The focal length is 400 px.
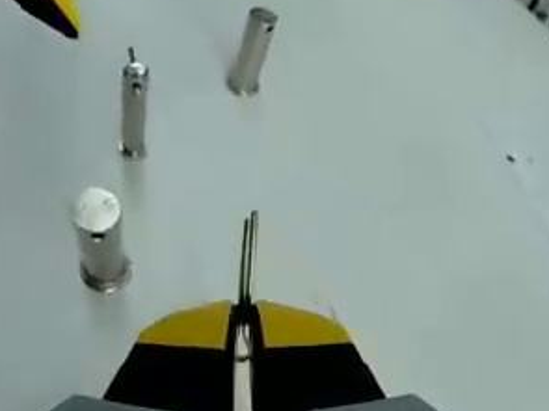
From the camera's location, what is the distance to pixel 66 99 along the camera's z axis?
229 millimetres

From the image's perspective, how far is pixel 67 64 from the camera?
9.65 inches

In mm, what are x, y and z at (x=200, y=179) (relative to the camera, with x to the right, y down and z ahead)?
(-44, -15, 232)

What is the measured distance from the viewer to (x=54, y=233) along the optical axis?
0.185 m

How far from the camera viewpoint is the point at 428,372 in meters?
0.210

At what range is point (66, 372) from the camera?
0.507 ft

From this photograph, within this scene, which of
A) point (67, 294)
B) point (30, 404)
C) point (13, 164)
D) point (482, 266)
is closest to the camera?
point (30, 404)

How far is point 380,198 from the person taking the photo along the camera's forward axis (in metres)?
0.269

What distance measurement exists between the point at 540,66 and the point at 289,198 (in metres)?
0.584

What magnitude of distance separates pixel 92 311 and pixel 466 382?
221 mm

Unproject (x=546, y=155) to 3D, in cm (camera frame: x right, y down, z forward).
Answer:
(32.1, -4.0, 38.2)

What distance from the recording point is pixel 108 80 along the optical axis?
249 millimetres

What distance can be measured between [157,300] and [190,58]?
0.189 meters

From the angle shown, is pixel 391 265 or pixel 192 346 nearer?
pixel 192 346

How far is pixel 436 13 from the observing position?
0.491m

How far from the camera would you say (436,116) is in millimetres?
343

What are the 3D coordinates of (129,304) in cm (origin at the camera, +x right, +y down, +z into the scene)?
(-6.9, 5.1, 18.2)

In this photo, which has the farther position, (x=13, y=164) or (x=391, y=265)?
(x=391, y=265)

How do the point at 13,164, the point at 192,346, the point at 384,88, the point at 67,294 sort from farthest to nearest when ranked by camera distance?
the point at 384,88
the point at 13,164
the point at 67,294
the point at 192,346

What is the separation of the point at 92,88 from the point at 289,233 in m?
0.164

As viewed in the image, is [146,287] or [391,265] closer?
[146,287]

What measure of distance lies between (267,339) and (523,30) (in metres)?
0.814

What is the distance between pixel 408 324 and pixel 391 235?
61mm
